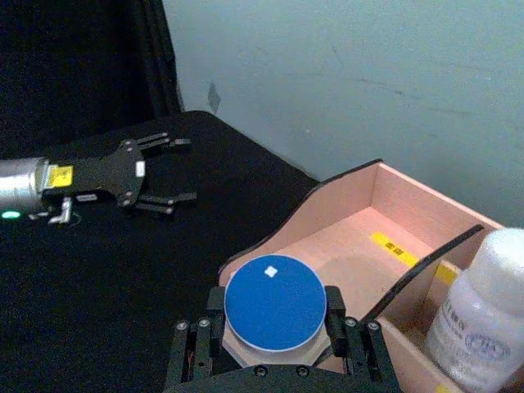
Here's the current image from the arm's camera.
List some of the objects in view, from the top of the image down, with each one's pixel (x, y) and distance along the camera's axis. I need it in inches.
- wooden box: [393, 246]; 11.8 in
- white plastic bottle: [476, 336]; 6.4 in

